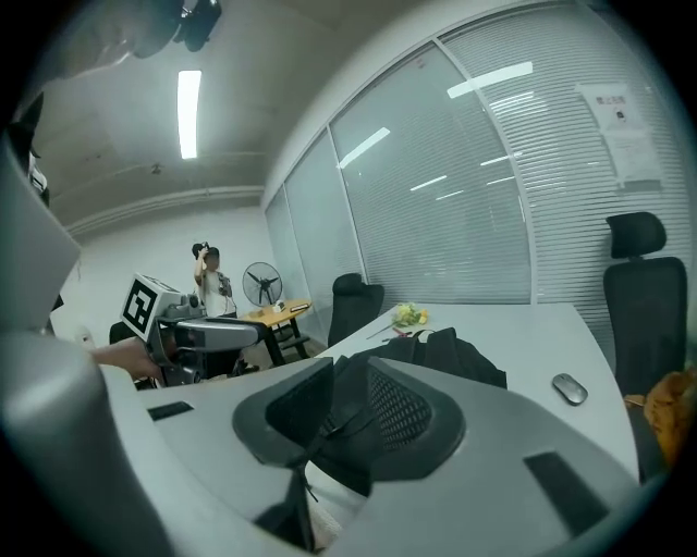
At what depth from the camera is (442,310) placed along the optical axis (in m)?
0.83

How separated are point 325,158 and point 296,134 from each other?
72.9 cm

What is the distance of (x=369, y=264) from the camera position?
51.51 inches

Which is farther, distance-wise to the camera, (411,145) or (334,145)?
(334,145)

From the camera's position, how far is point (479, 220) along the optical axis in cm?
67.6

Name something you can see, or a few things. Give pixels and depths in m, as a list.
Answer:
- backpack (469,360): 0.318 m

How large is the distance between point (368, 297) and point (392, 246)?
0.41m

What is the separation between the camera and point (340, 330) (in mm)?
1306

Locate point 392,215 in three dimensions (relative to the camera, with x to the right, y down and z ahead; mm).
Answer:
(290, -409, 1047)

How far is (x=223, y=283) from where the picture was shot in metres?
1.72

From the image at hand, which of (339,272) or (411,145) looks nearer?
(411,145)

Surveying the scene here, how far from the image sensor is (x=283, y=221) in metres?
2.33

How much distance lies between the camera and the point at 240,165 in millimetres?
2445

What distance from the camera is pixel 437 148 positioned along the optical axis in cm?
71.0

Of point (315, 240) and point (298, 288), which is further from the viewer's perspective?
point (298, 288)

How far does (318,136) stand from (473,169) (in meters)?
1.45

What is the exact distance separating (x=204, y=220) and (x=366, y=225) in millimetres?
3056

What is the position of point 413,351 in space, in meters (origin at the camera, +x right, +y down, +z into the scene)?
(0.178, 0.210, 0.419)
